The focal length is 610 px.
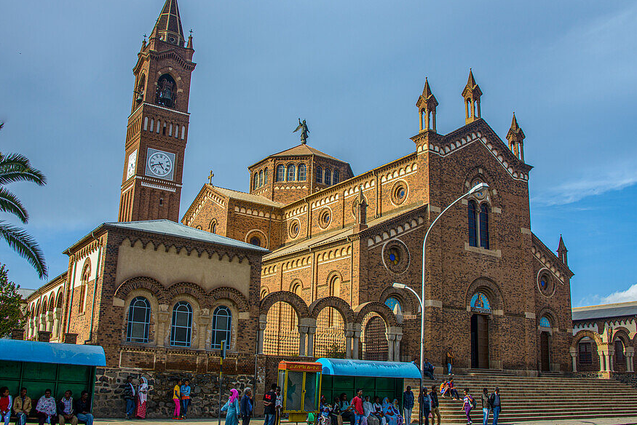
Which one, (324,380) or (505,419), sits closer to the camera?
(324,380)

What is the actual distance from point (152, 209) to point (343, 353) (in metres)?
23.4

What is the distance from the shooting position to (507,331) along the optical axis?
3664cm

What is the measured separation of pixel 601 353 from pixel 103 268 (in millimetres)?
31618

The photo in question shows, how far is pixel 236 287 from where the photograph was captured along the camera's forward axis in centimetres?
2664

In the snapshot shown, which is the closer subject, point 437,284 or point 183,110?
point 437,284

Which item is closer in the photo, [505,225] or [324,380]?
[324,380]

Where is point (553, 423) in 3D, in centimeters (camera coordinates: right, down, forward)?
(1001, 900, 2608)

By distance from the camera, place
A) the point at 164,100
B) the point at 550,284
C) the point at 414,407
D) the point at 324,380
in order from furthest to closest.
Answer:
the point at 164,100 > the point at 550,284 > the point at 414,407 > the point at 324,380

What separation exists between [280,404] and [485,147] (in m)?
25.7

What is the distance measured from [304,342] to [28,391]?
11816 mm

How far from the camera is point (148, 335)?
24685 mm

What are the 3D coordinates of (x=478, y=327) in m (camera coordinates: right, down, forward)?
(9.47, 6.82, 36.22)

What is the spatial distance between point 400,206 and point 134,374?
2045cm

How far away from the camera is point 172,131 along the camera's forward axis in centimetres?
4982

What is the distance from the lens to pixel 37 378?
60.6 feet

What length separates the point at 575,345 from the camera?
40.4 meters

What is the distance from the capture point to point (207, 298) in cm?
2575

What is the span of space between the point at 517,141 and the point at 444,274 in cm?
1290

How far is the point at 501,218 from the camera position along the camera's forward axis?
39.0 m

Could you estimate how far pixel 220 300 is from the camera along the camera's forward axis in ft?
86.0

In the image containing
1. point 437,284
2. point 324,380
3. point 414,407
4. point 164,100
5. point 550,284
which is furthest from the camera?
point 164,100

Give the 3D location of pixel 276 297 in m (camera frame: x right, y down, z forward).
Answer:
(-1.83, 3.67, 26.42)
